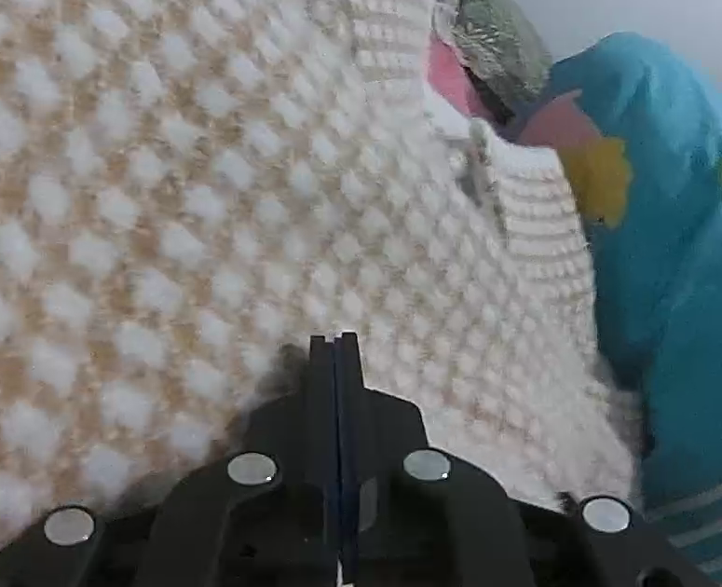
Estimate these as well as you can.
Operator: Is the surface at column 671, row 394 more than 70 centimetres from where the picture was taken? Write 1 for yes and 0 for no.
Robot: 0
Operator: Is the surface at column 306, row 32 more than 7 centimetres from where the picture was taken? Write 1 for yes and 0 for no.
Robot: 1
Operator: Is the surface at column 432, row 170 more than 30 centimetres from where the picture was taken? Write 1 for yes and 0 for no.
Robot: 0
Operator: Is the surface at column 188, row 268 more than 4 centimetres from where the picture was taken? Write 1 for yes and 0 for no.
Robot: 1
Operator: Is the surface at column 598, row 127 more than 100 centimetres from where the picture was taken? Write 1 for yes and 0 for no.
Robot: 0
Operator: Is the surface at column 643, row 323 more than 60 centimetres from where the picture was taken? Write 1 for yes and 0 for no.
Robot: 0
